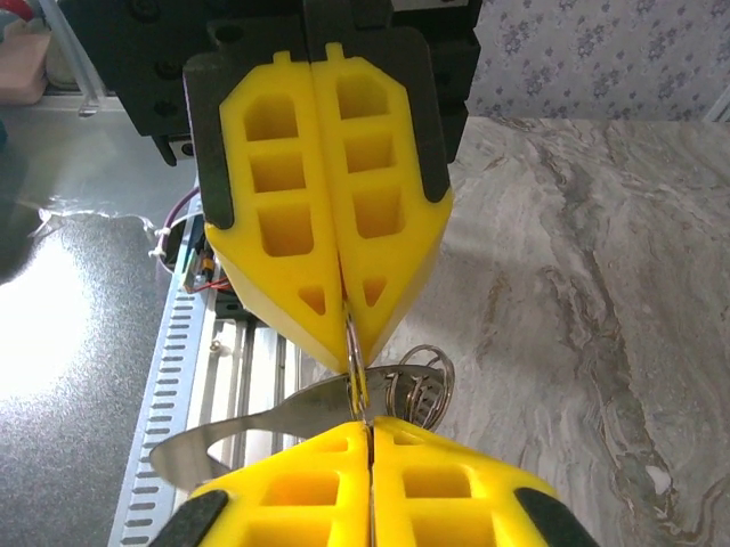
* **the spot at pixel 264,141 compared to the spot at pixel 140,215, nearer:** The spot at pixel 264,141.
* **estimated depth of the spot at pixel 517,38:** 64.7 centimeters.
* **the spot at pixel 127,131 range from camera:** 59.3 centimeters.
